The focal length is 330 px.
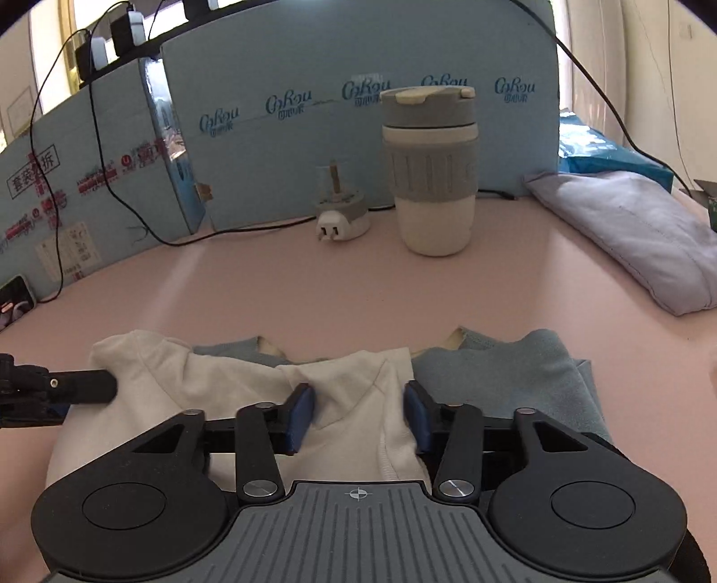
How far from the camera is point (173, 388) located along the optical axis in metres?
0.153

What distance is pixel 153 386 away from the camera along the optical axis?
0.512 feet

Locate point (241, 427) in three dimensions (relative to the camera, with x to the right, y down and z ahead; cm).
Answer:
(-3.2, 3.2, 8.3)

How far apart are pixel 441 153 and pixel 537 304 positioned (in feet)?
0.451

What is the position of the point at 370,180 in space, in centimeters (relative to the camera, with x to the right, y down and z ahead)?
(1.4, -15.5, 38.4)

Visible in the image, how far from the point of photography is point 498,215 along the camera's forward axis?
1.161 ft

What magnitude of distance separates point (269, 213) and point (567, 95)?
1632 millimetres

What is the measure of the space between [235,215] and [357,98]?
0.712 ft

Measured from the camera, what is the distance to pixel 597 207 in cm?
29.2

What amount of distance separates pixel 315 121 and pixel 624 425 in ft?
1.314

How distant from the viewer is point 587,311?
8.63 inches

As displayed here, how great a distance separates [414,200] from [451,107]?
85 millimetres

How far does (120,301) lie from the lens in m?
0.336

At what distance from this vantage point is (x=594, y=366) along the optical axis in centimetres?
18.1

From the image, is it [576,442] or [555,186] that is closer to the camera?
[576,442]

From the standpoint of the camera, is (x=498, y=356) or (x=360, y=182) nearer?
(x=498, y=356)

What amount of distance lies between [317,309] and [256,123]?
0.799 ft

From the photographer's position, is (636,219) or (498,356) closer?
(498,356)

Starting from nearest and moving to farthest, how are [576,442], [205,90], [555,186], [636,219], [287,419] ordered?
[576,442]
[287,419]
[636,219]
[205,90]
[555,186]

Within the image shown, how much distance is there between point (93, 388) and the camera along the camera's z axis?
6.05 inches

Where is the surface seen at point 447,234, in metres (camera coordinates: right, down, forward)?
(0.077, -0.065, 0.281)

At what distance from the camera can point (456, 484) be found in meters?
0.060

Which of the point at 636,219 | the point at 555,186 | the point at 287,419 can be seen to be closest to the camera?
the point at 287,419
